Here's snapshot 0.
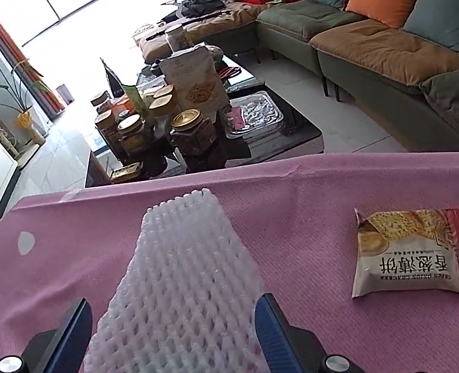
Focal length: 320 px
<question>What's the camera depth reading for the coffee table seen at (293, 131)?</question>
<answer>Estimated at 29.6 inches.</answer>
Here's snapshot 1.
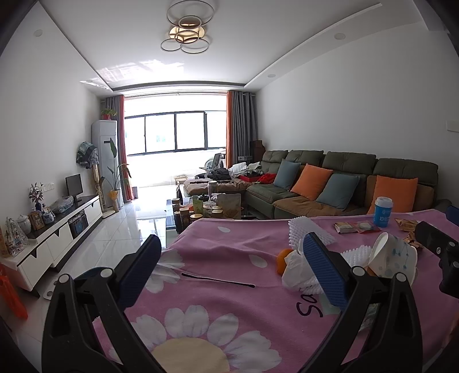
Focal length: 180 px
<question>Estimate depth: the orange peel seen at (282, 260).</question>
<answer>Roughly 10.4 inches from the viewpoint.</answer>
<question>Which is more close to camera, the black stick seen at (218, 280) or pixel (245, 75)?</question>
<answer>It looks like the black stick seen at (218, 280) is nearer.</answer>
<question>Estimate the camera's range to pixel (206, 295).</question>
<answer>The camera is 8.6 inches from pixel (206, 295).</answer>
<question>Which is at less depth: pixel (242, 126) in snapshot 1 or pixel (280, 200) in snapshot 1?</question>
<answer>Pretty sure it's pixel (280, 200) in snapshot 1.</answer>
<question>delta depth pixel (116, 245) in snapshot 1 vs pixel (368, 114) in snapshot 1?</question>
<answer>Around 9.9 inches deeper.</answer>
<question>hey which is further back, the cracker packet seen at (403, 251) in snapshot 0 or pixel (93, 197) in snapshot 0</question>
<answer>That would be pixel (93, 197) in snapshot 0.</answer>
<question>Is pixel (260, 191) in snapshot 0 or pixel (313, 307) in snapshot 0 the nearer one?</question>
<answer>Pixel (313, 307) in snapshot 0, it seems.</answer>
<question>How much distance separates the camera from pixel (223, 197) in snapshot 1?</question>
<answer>Depth: 47.5 inches.</answer>
